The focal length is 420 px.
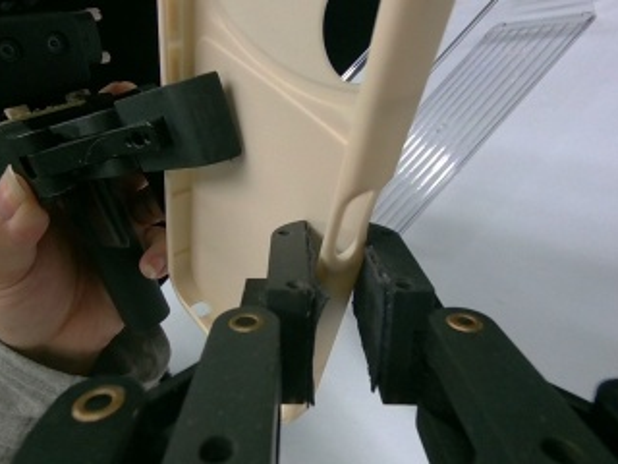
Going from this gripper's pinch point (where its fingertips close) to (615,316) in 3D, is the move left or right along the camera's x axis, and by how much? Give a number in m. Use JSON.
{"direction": "right", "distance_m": 0.123}

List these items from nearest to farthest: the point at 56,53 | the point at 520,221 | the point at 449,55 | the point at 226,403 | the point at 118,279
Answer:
1. the point at 226,403
2. the point at 56,53
3. the point at 118,279
4. the point at 520,221
5. the point at 449,55

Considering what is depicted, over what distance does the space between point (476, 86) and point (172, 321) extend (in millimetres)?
354

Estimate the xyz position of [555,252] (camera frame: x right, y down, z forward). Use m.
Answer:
(0.124, 0.010, 0.214)

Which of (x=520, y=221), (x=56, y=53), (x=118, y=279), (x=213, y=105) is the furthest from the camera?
(x=520, y=221)

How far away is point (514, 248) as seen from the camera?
230 millimetres

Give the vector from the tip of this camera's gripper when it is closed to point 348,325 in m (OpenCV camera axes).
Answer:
(0.020, 0.054, 0.158)

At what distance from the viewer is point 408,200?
0.309 metres

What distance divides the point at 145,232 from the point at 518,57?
30.7 centimetres

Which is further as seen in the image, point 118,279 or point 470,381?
point 118,279

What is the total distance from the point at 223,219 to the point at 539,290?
0.155 m

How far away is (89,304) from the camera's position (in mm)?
226

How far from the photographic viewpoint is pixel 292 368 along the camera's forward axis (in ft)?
0.259

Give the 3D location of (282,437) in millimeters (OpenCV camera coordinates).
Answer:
(-16, 123, 249)

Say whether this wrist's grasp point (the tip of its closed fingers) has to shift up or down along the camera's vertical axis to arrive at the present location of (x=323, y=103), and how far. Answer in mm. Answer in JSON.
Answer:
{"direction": "up", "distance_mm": 34}

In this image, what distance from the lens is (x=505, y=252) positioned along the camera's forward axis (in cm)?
23.2

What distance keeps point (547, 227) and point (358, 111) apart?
19.3 cm

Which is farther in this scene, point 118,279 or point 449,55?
point 449,55

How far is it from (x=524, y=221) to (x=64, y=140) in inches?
8.95

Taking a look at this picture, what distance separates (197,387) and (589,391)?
175 mm

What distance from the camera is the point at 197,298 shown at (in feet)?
0.703

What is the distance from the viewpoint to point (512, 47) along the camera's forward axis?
34.4 centimetres

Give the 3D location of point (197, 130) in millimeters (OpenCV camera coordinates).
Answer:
(-33, -30, 125)

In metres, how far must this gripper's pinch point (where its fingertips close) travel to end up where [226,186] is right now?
0.066

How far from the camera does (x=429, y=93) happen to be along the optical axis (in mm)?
381

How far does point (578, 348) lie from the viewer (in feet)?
0.592

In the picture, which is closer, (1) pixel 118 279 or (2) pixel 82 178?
(2) pixel 82 178
